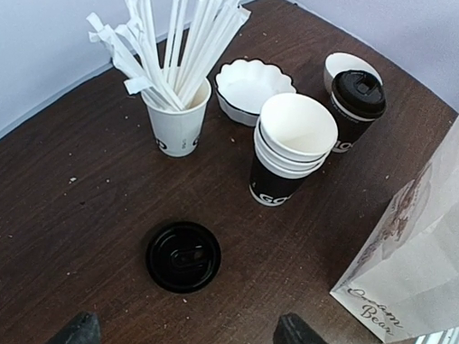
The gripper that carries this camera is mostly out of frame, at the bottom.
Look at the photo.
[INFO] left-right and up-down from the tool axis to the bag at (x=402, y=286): Right: 20.8 cm; down: 10.7 cm.
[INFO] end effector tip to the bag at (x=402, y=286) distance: 25.5 cm.
